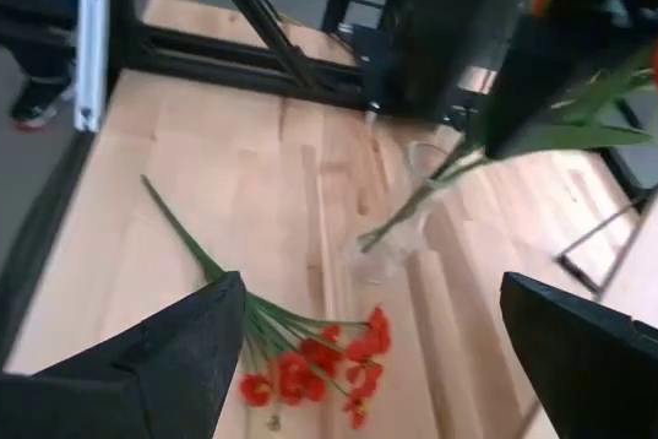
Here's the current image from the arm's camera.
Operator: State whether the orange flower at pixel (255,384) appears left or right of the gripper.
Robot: Left
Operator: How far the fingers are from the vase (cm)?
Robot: 30.1 centimetres
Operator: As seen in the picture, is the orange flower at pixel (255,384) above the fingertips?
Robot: No
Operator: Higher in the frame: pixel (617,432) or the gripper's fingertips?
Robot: The gripper's fingertips
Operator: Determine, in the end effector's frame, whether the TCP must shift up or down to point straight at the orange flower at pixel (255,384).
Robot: Down
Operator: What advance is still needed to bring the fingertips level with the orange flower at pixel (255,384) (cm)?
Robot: 13.3 centimetres
